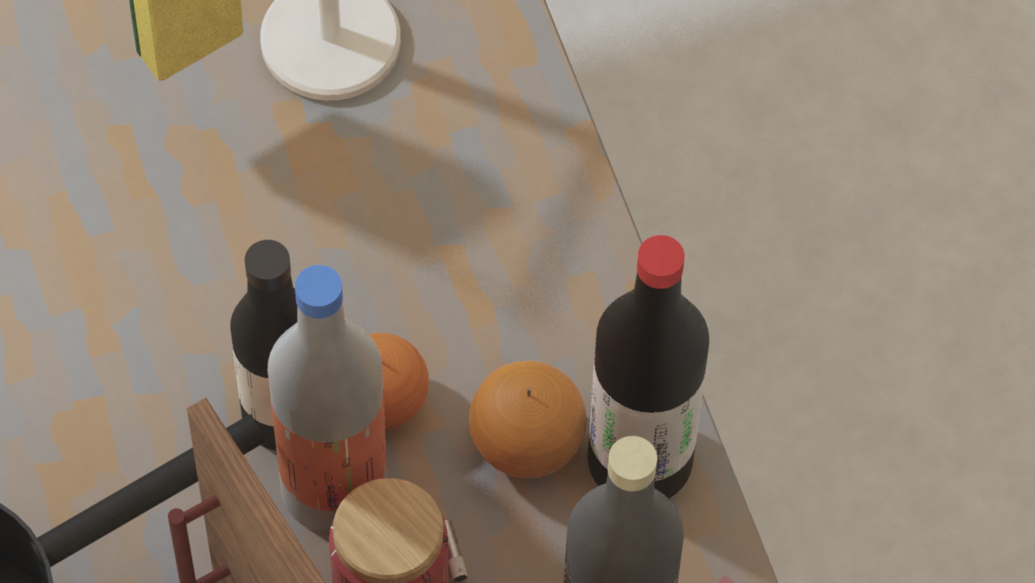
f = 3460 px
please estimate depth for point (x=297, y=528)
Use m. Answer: 2.45m
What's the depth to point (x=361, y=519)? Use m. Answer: 2.34m
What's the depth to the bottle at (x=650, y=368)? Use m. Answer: 2.29m
